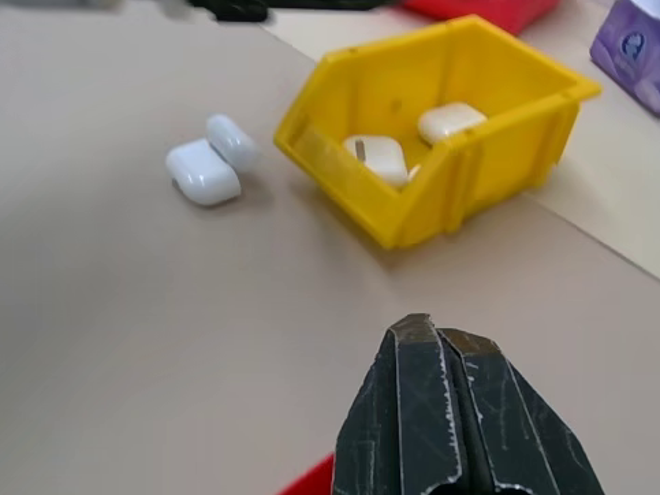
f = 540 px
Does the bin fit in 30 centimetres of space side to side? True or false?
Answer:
true
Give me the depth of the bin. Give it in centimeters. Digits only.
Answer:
29.2
